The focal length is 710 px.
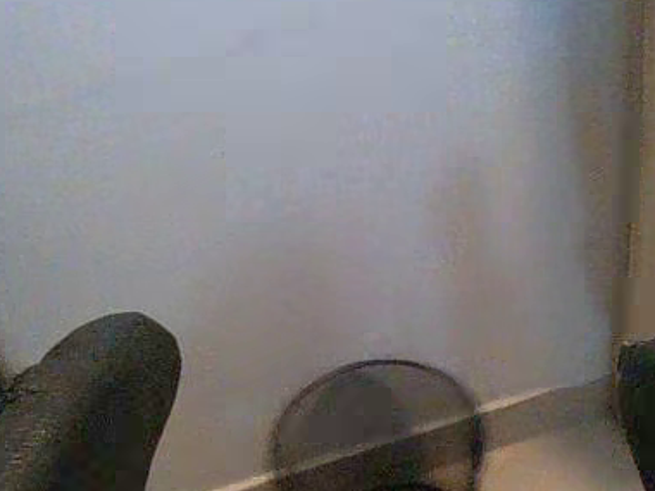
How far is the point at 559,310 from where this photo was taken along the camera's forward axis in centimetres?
91.3

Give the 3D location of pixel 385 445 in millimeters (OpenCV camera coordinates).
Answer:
(80, 276, 953)

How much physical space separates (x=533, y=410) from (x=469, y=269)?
274mm

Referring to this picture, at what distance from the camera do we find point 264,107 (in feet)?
2.294

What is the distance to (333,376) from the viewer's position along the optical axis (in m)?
0.887

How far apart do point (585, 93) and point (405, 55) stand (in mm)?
217

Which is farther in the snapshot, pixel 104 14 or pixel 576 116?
pixel 576 116

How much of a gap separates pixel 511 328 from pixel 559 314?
6.7 centimetres

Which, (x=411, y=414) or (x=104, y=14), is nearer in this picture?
(x=104, y=14)

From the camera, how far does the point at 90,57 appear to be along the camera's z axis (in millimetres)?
643

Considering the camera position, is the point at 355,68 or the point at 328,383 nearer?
the point at 355,68

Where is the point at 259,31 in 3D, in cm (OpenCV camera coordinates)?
(-6.1, -19.3, 66.1)

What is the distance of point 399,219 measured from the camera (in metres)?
0.800

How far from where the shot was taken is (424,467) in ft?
3.208

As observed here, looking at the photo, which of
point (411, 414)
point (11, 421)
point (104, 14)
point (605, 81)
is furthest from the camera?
point (411, 414)

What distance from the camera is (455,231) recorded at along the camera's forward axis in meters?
0.823

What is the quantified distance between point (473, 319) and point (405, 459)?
0.759ft

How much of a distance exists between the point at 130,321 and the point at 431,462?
37.12 inches

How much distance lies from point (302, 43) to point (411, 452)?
1.885ft

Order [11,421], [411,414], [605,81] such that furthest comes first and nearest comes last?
[411,414], [605,81], [11,421]

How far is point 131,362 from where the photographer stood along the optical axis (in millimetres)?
85

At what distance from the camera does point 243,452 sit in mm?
925

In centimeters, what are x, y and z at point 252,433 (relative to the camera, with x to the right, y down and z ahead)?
(-9.8, 24.7, 91.2)
